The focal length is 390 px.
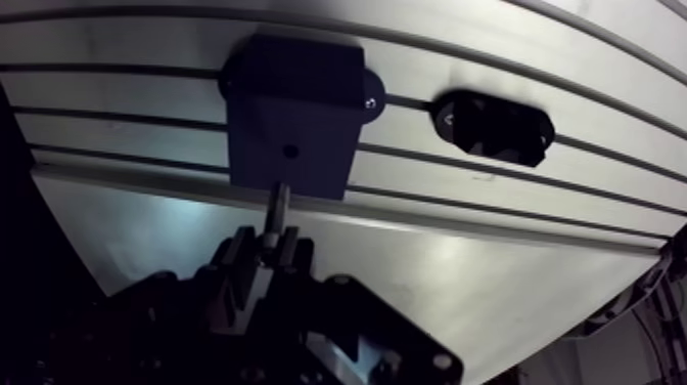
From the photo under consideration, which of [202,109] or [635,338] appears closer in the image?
[202,109]

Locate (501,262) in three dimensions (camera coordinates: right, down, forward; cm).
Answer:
(18.4, 6.8, 41.6)

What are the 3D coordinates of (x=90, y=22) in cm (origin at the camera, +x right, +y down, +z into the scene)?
(-18.3, -13.3, 22.2)

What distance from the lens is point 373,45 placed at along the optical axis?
0.243m

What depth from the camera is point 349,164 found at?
9.06 inches

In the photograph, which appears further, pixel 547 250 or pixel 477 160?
pixel 547 250

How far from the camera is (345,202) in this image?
0.369 m

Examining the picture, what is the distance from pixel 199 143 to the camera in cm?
31.5

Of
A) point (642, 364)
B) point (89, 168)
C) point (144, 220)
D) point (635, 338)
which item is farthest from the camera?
point (635, 338)

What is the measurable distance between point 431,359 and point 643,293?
0.584m

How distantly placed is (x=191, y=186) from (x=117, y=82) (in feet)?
0.411

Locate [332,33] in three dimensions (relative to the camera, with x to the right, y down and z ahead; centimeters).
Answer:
(-0.4, -11.0, 23.7)

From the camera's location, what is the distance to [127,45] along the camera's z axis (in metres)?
0.240

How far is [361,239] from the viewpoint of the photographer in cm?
39.0

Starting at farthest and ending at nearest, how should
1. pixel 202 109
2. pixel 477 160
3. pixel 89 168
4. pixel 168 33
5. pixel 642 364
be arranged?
pixel 642 364 → pixel 89 168 → pixel 477 160 → pixel 202 109 → pixel 168 33

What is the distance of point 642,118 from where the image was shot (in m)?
0.265

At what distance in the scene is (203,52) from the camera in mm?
248

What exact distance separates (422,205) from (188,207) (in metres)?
0.225

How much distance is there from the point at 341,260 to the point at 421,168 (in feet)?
0.485

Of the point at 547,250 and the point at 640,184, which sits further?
the point at 547,250

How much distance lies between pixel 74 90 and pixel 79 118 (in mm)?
32

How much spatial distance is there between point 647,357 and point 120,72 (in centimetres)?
252.7

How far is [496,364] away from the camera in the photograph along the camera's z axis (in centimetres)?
71.0
